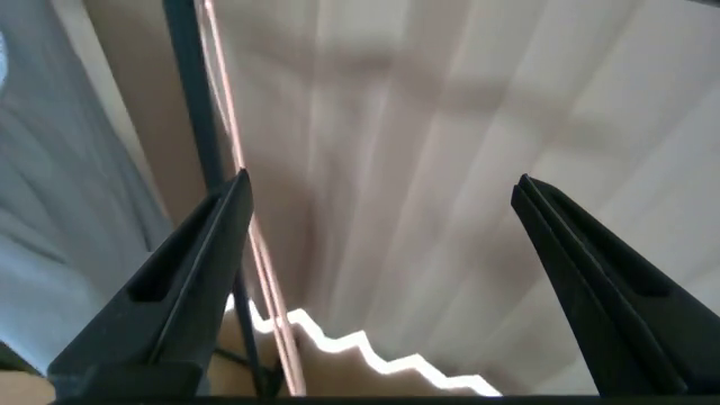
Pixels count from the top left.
Prompt: Report the point-to-point distance between the surface at (549, 223) and the surface at (163, 80). Tell me briefly.
Response: Best guess: 0.606 m.

Prompt: Guess how far the surface at (188, 72) is from the lens. Tell me briefly.
Response: About 0.259 m.

Prompt: I'm checking: the surface at (289, 269) further than 2 m from the camera? Write 1 for yes and 0 for no.
Response: 0

Prompt: Camera-to-surface at (207, 124) range? Tell me briefly.
Response: Maybe 0.302 m.

Prompt: Need to know the nearer one: the surface at (569, 213) or the surface at (163, 80). Tell me briefly.
Response: That's the surface at (569, 213).

